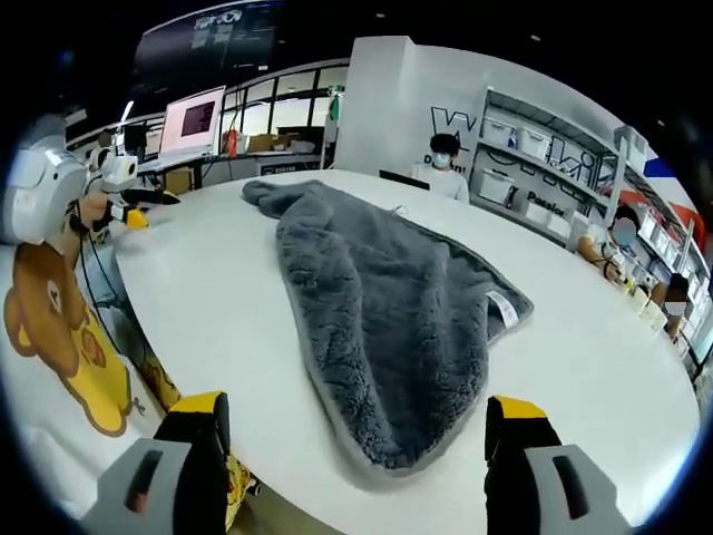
Tell me how far into the scene the surface at x=459, y=361 sits, measured from the camera. (in cm)
Answer:
approximately 16.0 centimetres
As seen in the photo, which lies farther from the camera: the surface at x=231, y=105 or the grey towel at x=390, y=323?
Answer:
the surface at x=231, y=105
Which is at a greater distance from the camera, the surface at x=347, y=401 or the surface at x=531, y=167?
Answer:
the surface at x=531, y=167
From the camera, how far is the surface at x=494, y=203 in cm?
Answer:
approximately 173.0 centimetres
Is the surface at x=425, y=136 in excess of 500 centimetres from the lens?
Answer:
no
How much distance separates the camera from the surface at x=276, y=222 in cm?
Answer:
approximately 42.6 centimetres
how far the grey towel at x=390, y=323 from the surface at x=347, y=401
(in cm)
Answer:
approximately 9.6 centimetres
